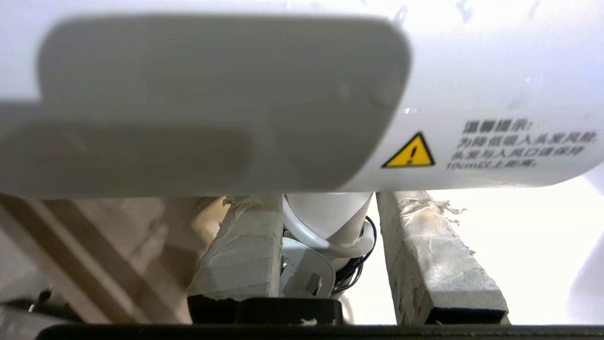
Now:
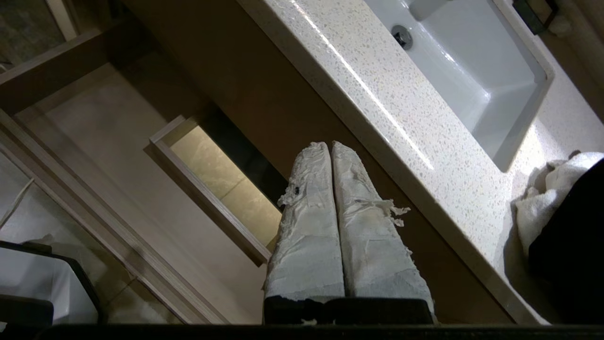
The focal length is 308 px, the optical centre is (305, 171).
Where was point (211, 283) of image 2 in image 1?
out of view
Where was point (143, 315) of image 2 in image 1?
out of view
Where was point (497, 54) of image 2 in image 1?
out of view
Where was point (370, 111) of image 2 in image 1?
out of view
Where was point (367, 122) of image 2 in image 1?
out of view
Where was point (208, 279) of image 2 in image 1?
out of view
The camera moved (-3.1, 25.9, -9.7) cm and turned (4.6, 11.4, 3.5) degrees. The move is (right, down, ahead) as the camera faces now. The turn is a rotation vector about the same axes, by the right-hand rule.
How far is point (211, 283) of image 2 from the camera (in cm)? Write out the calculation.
Match in image 1: out of view, so can't triangulate
Depth: about 78.0 cm
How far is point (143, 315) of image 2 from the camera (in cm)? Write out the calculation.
Match in image 1: out of view, so can't triangulate
Depth: about 91.2 cm
